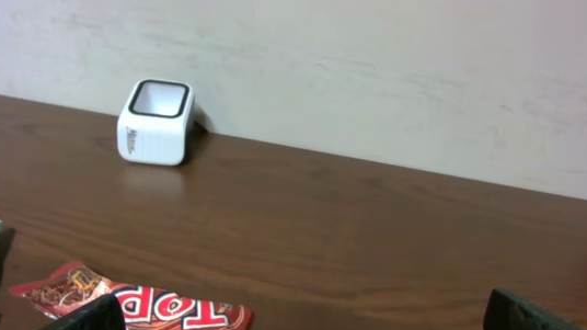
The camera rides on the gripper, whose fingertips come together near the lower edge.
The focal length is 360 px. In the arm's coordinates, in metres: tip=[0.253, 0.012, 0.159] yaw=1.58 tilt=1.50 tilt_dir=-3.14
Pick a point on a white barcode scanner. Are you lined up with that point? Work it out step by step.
White barcode scanner: at (156, 118)
Going straight down, the gripper lands: below the picture
Error right in the picture ~ -0.181 m
Error up in the picture ~ 0.382 m
Picture right, in the arm's axes = (cos(yaw), sin(yaw)) = (cos(1.58), sin(1.58)) = (-0.009, 1.000)
Picture up, in the arm's axes = (-sin(yaw), cos(yaw)) = (-1.000, -0.009)
Move = error right * picture right + error up * picture up = -0.181 * (-0.009, 1.000) + 0.382 * (-1.000, -0.009) = (-0.380, -0.184) m
Goal = tip + move = (0.253, 0.012) + (-0.380, -0.184) = (-0.127, -0.172) m
Distance to move = sqrt((-0.380)**2 + (-0.184)**2) = 0.422 m
Lined up (within 0.02 m)? 0.422 >= 0.02, so no
